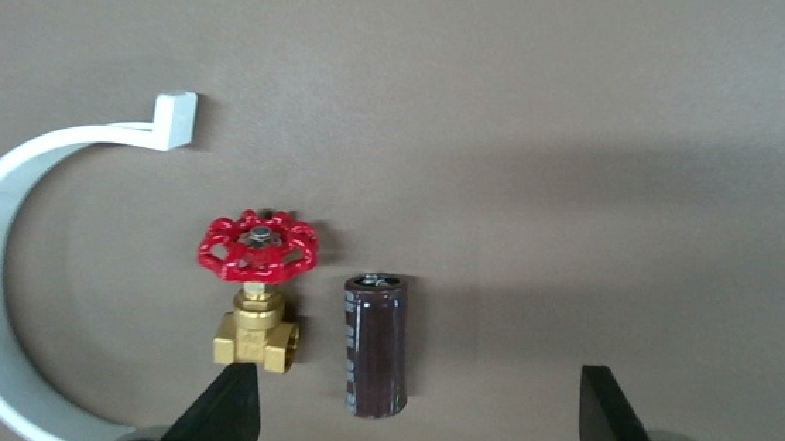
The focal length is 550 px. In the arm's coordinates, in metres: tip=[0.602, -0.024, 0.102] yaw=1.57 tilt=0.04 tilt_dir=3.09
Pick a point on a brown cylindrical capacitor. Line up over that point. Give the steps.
Brown cylindrical capacitor: at (374, 296)
Spot straight below the gripper: (433, 301)
Gap right in the picture ≈ -0.024 m
Gap up in the picture ≈ 0.010 m
Picture right, in the arm's axes = (cos(yaw), sin(yaw)) = (cos(1.57), sin(1.57)) = (0.001, 1.000)
Picture up, in the arm's axes = (-sin(yaw), cos(yaw)) = (-1.000, 0.001)
Move = gap right * picture right + gap up * picture up = -0.024 * (0.001, 1.000) + 0.010 * (-1.000, 0.001) = (-0.010, -0.024) m
Goal = tip + move = (0.602, -0.024) + (-0.010, -0.024) = (0.592, -0.048) m
Length of the move = sqrt((-0.010)^2 + (-0.024)^2) = 0.026 m
Lined up before moving (within 0.02 m)? 0.026 >= 0.02, so no
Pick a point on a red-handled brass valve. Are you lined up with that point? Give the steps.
Red-handled brass valve: at (259, 252)
Spot straight below the gripper: (433, 301)
Gap right in the picture ≈ -0.071 m
Gap up in the picture ≈ 0.033 m
Picture right, in the arm's axes = (cos(yaw), sin(yaw)) = (cos(1.57), sin(1.57)) = (0.001, 1.000)
Picture up, in the arm's axes = (-sin(yaw), cos(yaw)) = (-1.000, 0.001)
Move = gap right * picture right + gap up * picture up = -0.071 * (0.001, 1.000) + 0.033 * (-1.000, 0.001) = (-0.033, -0.071) m
Goal = tip + move = (0.602, -0.024) + (-0.033, -0.071) = (0.569, -0.095) m
Length of the move = sqrt((-0.033)^2 + (-0.071)^2) = 0.078 m
Lined up (within 0.02 m)? 0.078 >= 0.02, so no
